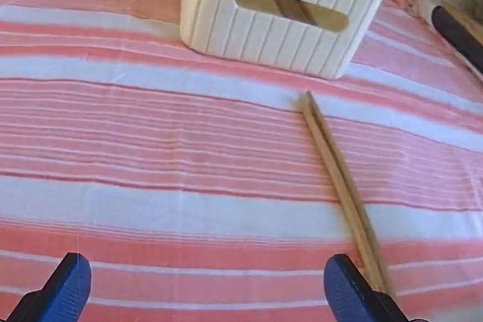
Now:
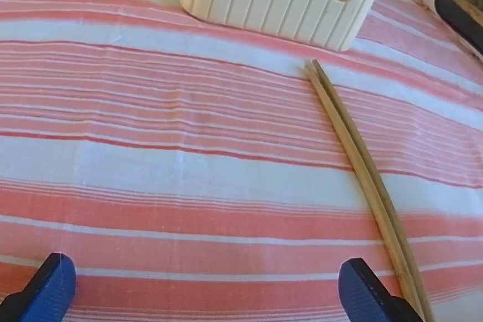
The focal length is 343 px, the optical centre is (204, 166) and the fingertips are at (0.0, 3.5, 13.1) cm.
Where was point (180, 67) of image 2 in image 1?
[178, 105]
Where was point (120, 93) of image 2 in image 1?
[123, 134]
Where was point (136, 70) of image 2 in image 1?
[138, 110]
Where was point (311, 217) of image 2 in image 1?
[298, 249]
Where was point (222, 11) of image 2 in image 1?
[219, 45]
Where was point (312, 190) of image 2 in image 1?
[299, 223]
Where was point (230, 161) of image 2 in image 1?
[225, 199]
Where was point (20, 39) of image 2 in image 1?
[27, 76]
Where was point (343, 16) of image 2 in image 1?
[336, 46]
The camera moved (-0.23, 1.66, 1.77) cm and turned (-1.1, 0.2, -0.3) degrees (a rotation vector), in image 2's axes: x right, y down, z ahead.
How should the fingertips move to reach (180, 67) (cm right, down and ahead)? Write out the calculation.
Same point in image 1: (178, 105)
Lens distortion: too large to triangulate
Depth ≈ 20.3 cm
Right of the camera ≈ -1.5 cm
Down from the camera ≈ -6.1 cm
From the fingertips = (right, down, depth) − fingertips = (-1.5, -6.1, 20.3) − (0.0, 3.5, 13.1) = (-1.5, -9.6, 7.2) cm
Between the fingers? no
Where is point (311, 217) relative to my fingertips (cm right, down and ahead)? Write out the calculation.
Same point in image 1: (298, 249)
Lens distortion: too large to triangulate
Depth ≈ 15.3 cm
Right of the camera ≈ 5.0 cm
Down from the camera ≈ 2.4 cm
From the fingertips = (right, down, depth) − fingertips = (5.0, 2.4, 15.3) − (0.0, 3.5, 13.1) = (5.0, -1.1, 2.2) cm
Between the fingers? no
